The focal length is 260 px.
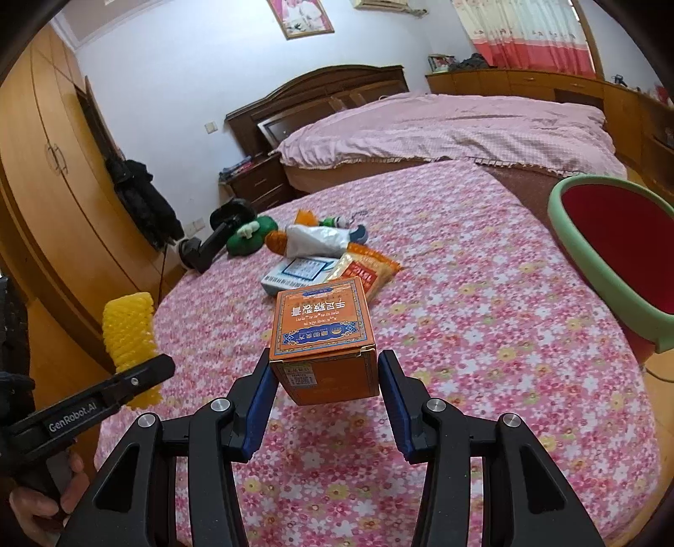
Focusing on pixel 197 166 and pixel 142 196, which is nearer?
pixel 142 196

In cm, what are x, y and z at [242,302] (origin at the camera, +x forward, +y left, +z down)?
(29.8, 10.5, 1.7)

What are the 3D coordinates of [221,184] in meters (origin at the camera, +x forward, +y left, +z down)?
(1.755, 0.836, -0.790)

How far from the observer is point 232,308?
0.30 metres

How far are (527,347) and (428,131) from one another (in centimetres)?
100.0

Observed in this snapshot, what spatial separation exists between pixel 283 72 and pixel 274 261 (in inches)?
91.20

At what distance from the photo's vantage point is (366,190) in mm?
419

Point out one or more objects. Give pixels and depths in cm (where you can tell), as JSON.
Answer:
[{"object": "crumpled silver wrapper", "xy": [316, 240], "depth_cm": 26.5}, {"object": "orange box", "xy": [324, 337], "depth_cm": 10.6}, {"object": "bin", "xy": [611, 253]}, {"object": "white-blue pack", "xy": [299, 274], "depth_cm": 25.7}, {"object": "orange snack bag", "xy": [367, 269], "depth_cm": 21.7}]

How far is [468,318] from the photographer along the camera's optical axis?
17.2 cm

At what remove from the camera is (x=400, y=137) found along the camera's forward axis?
36.49 inches

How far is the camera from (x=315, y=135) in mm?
1585

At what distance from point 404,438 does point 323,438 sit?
95mm

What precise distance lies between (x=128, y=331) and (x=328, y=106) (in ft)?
8.01

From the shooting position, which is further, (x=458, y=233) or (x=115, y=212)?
(x=115, y=212)

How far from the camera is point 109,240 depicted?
0.73 metres

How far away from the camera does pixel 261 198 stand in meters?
1.76

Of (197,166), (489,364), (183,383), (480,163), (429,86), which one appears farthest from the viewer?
(429,86)

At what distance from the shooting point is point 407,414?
0.245 ft
